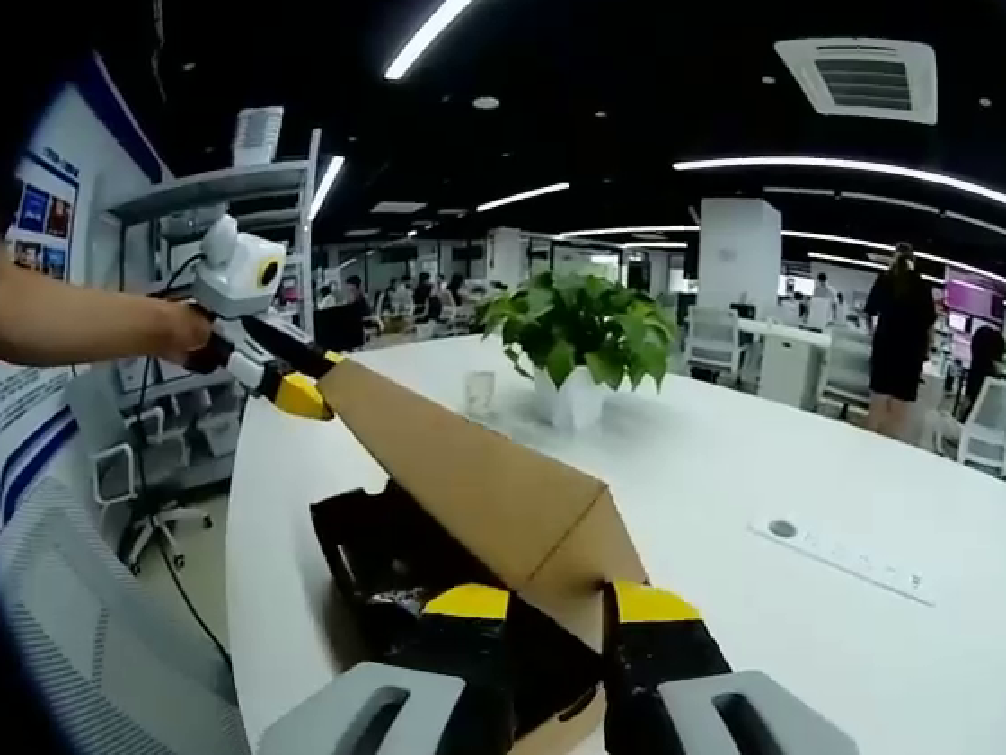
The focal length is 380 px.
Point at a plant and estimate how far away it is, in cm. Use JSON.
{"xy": [570, 322], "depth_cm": 63.5}
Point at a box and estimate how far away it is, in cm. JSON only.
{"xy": [538, 520], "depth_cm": 10.3}
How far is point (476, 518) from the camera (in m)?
0.109
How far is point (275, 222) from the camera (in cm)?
235.7
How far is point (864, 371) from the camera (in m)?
2.203
